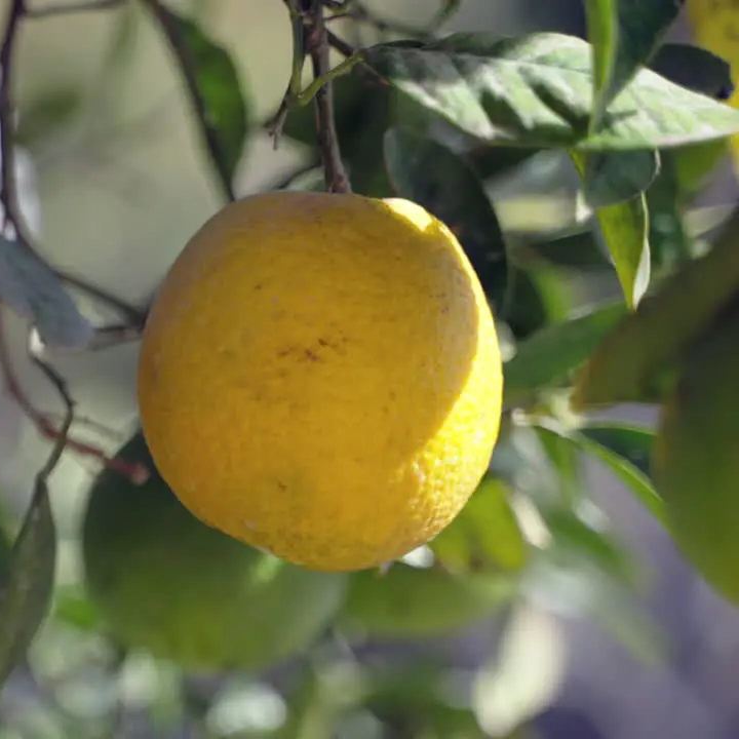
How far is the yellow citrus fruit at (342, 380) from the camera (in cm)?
88.9
